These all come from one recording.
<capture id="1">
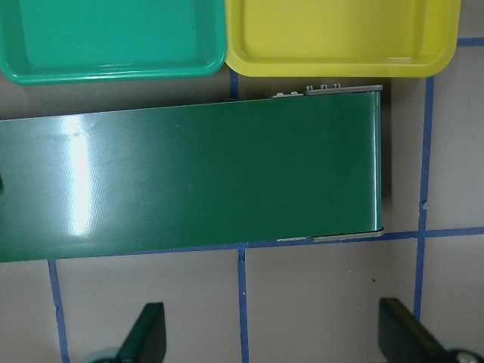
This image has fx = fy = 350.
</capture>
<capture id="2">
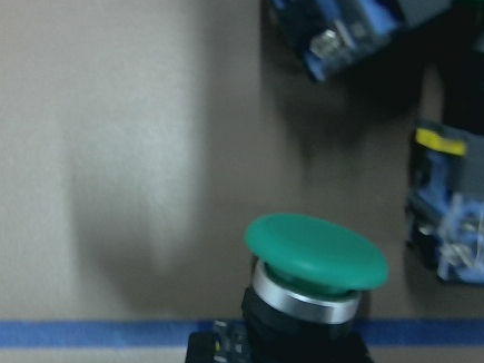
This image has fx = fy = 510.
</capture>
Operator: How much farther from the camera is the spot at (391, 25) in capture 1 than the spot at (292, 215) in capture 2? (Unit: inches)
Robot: 10.2 inches.
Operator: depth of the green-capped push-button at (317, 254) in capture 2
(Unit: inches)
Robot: Around 5.2 inches.
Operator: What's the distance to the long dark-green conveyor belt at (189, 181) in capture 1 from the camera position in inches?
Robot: Around 14.6 inches.
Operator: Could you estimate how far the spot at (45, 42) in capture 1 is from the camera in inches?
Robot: Around 15.7 inches.
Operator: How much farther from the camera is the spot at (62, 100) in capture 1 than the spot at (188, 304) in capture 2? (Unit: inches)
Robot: 9.3 inches.
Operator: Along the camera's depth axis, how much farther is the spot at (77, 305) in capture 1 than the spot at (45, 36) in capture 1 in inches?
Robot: Around 2.7 inches.
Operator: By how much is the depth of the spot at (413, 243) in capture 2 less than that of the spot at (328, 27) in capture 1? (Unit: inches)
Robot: 9.5 inches.
